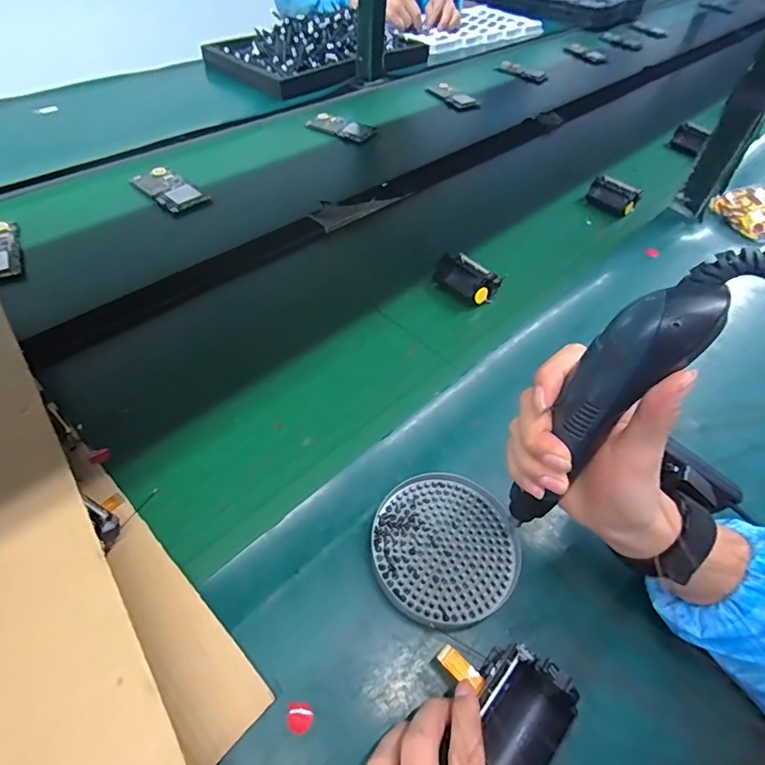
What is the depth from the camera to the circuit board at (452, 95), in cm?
102.1
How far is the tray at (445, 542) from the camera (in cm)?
37.5
